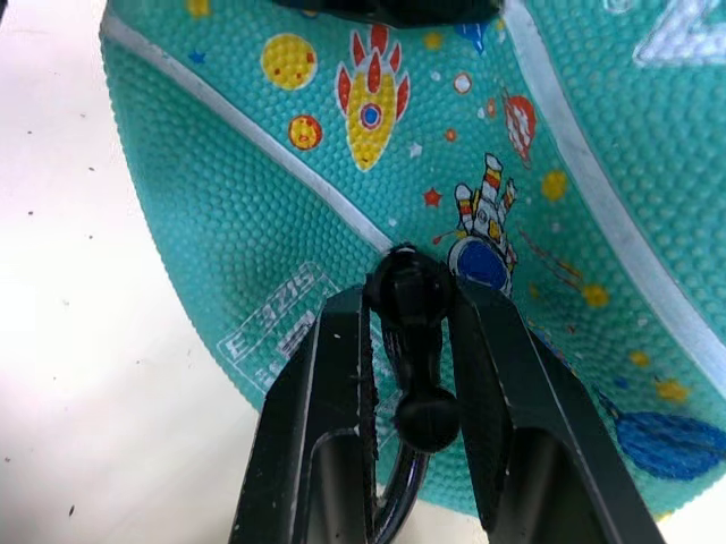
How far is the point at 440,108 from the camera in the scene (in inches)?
3.70

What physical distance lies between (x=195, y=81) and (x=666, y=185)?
90 mm

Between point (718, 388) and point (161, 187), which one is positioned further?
point (161, 187)

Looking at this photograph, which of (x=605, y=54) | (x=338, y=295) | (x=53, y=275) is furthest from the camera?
(x=53, y=275)

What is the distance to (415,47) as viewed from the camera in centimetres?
9.1

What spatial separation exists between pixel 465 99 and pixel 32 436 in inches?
6.74

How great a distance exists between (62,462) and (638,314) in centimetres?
17.6

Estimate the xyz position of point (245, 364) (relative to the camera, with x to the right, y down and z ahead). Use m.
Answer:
(-0.031, 0.025, 0.112)

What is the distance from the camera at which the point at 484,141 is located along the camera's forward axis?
0.091 metres

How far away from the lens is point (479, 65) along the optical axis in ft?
0.281

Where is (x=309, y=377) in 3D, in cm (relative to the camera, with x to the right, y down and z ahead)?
(-0.9, 1.7, 6.9)

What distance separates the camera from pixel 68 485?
0.146 m

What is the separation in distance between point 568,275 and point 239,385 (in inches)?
3.25

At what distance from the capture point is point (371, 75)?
0.315 feet

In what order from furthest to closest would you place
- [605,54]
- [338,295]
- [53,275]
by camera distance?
[53,275] → [338,295] → [605,54]

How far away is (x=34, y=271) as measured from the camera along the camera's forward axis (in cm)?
15.4

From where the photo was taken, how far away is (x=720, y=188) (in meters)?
0.064

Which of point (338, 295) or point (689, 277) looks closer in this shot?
point (689, 277)

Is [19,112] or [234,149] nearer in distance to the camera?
[234,149]

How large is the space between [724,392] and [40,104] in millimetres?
218

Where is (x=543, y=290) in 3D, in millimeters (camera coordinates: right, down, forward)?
(37, 5, 91)

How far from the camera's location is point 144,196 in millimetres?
101

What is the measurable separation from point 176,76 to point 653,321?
10.4 centimetres
